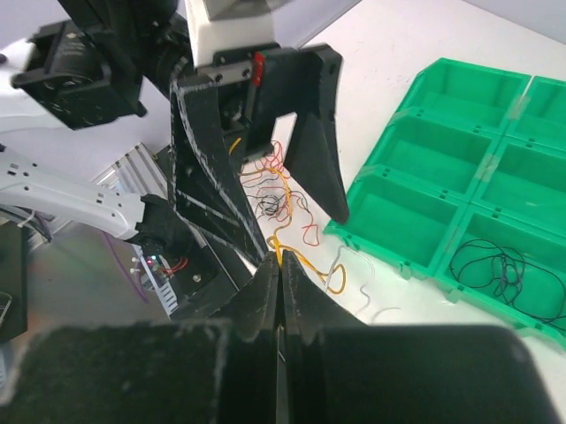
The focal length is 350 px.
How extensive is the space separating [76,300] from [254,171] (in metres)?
0.445

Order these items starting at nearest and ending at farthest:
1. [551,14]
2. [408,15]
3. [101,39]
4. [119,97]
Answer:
1. [101,39]
2. [119,97]
3. [551,14]
4. [408,15]

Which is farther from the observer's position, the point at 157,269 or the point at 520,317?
the point at 157,269

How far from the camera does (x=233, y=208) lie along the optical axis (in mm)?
207

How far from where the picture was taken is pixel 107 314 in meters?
0.658

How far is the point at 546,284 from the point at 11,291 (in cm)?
97.3

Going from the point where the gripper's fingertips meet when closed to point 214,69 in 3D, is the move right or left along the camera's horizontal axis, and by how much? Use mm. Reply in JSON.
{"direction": "left", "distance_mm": 39}

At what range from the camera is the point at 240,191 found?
0.206 m

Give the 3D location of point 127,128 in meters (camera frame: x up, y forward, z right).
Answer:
(0.202, 0.787, -0.359)

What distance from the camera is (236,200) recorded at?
0.205m

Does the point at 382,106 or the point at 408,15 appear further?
the point at 408,15

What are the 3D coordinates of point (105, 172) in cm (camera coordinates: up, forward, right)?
(10.6, 82.2, -42.8)

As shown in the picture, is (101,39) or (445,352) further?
(101,39)

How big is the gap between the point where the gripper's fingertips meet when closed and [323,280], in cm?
42.2

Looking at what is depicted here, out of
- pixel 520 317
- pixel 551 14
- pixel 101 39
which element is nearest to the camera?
pixel 101 39

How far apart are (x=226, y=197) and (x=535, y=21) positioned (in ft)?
2.480

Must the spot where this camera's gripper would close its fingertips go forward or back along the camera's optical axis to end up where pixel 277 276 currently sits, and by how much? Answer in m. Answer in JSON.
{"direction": "back", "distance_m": 0.037}

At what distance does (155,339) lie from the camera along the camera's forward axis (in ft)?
0.107

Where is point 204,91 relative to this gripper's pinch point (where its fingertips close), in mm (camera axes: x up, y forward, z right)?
(82, 27, -39)

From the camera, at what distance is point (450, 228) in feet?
1.539

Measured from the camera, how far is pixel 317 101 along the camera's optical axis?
0.239 m

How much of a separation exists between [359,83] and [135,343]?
763 millimetres

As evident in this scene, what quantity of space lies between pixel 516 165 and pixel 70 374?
2.045ft

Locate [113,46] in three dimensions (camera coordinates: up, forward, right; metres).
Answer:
(0.119, 0.239, -0.119)

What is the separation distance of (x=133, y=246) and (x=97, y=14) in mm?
556

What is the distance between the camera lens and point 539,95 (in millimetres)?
538

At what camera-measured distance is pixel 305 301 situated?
90 millimetres
